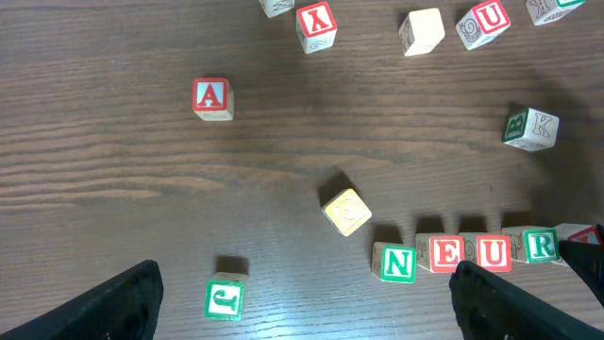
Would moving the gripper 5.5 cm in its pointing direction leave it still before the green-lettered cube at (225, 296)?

Yes

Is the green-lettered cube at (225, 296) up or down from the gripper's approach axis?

Down

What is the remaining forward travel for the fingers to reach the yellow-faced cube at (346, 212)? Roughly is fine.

15 cm

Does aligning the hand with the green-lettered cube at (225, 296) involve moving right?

No

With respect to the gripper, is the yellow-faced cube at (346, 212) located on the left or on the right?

Right

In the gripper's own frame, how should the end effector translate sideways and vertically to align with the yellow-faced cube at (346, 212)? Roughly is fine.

4 cm to the right, then 7 cm down

